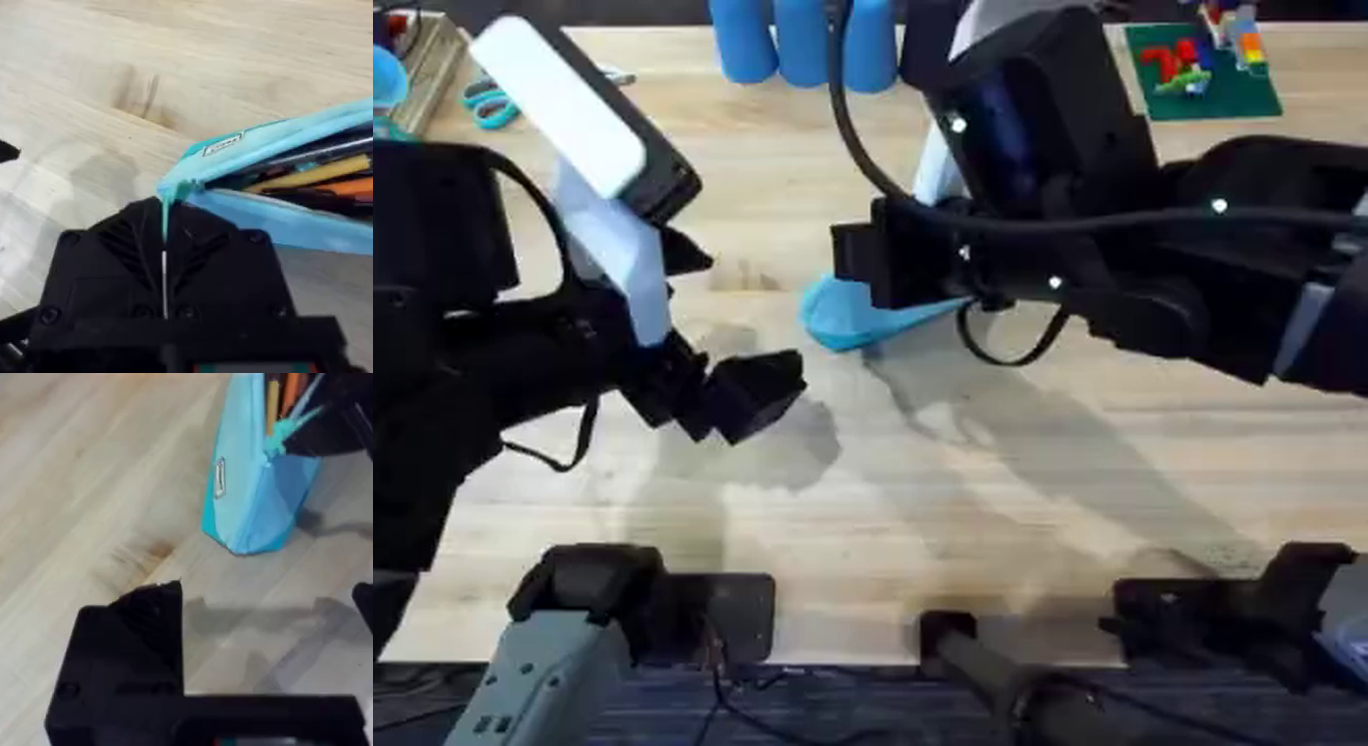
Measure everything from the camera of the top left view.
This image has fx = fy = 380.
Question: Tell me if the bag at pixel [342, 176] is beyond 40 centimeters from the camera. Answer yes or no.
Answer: No

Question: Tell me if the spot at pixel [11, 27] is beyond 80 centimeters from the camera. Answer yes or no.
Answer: No

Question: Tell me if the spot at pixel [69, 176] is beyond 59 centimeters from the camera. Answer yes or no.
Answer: No

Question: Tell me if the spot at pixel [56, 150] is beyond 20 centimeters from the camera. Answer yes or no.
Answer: Yes

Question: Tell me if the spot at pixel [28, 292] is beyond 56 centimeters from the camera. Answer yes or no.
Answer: No

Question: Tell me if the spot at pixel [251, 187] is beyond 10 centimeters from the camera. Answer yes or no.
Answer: Yes

